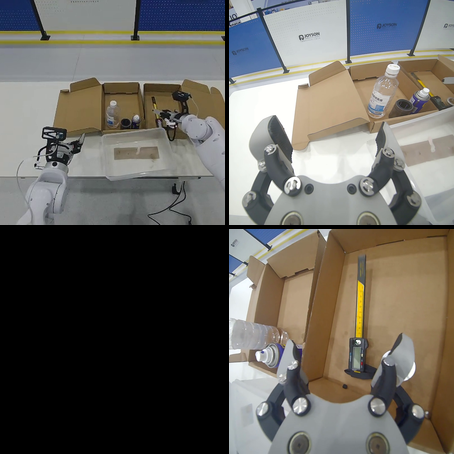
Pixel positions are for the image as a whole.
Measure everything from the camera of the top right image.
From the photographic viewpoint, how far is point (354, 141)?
13.38 inches

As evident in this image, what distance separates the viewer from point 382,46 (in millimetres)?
2277

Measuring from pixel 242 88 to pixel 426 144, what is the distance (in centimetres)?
311.0

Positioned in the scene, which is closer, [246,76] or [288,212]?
[288,212]

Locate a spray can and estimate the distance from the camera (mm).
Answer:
[419,99], 320 mm

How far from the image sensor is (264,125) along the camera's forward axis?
9.1 centimetres

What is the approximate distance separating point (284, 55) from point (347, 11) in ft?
4.744

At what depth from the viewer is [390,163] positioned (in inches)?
3.04

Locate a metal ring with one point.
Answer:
(451, 101)

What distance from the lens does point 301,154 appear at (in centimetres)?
31.3

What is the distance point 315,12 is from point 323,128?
2.234 meters

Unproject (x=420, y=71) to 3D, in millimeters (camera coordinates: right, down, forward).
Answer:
(414, -214, 566)

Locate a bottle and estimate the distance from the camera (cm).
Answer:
(382,93), 30.5 cm

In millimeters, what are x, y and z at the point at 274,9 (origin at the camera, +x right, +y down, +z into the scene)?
(-1102, -1732, 1519)

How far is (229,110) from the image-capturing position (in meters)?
0.448

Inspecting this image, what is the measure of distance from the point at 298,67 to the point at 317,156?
8.289 feet

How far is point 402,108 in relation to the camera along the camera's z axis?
0.326 m

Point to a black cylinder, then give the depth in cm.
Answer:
(401, 107), 32.9 cm

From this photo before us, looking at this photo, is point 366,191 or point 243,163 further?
point 243,163

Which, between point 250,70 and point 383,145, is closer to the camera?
point 383,145

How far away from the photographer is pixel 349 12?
1746 millimetres
